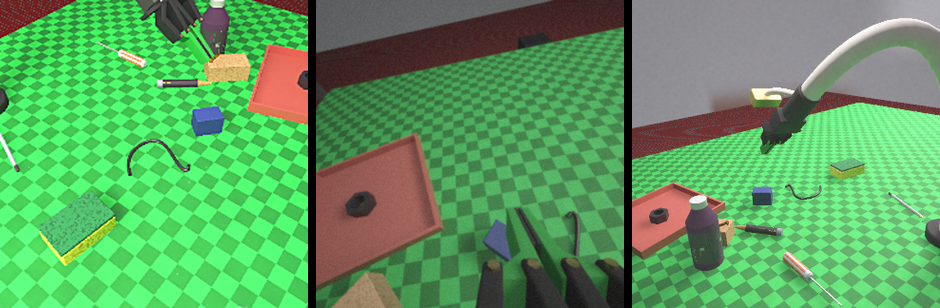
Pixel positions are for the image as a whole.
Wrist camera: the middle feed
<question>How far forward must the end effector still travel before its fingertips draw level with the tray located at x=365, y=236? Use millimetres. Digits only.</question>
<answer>150</answer>
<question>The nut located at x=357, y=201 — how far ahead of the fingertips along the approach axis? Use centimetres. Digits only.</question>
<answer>18.8</answer>
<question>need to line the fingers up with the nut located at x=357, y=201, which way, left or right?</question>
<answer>left</answer>
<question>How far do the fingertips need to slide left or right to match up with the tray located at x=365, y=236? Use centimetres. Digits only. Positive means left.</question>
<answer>20.5</answer>
